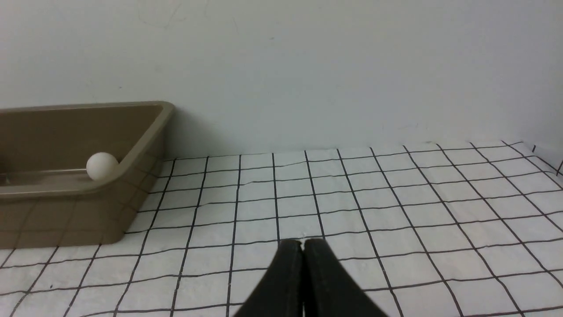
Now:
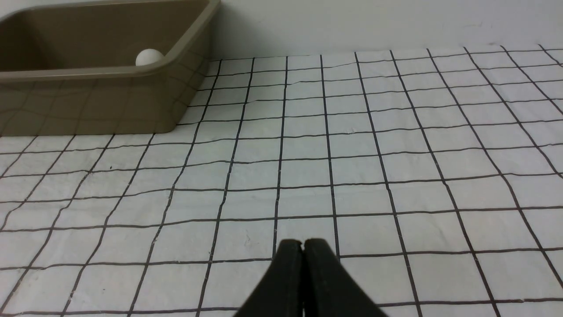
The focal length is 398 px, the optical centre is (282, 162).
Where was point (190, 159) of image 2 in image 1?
[136, 273]
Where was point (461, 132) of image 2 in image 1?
[404, 234]
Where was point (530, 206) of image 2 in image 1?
[473, 315]
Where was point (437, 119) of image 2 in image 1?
[382, 221]
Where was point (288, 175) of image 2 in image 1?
[238, 288]
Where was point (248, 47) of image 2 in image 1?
[202, 147]
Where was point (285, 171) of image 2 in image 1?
[235, 284]
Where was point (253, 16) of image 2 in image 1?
[206, 119]
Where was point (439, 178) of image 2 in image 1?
[386, 286]
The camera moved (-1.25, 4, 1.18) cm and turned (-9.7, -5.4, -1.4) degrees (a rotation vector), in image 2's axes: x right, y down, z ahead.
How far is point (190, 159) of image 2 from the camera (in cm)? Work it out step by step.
Match in image 1: (136, 273)
Lens distortion: small
Corrected for the turn = (136, 273) rotated by (9.7, 5.4, 1.4) degrees = (179, 198)
Parallax in y = 198 - 159 = 39 px
Pixels from centre = 198 - 162 = 36 px
Depth = (focal length × move down - pixels from centre × move ahead) / parallax = (398 × 4 - 36 × 1.18) / 39 = (1592 - 42.48) / 39 = 1549.52 / 39 = 39.7 cm
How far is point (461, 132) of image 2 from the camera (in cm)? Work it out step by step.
Match in image 1: (404, 234)
Lens distortion: small
Corrected for the turn = (404, 234) rotated by (9.7, 5.4, 1.4) degrees = (443, 171)
Parallax in y = 171 - 132 = 39 px
Pixels from centre = 171 - 162 = 9 px
Depth = (focal length × move down - pixels from centre × move ahead) / parallax = (398 × 4 - 9 × 1.18) / 39 = (1592 - 10.62) / 39 = 1581.38 / 39 = 40.5 cm
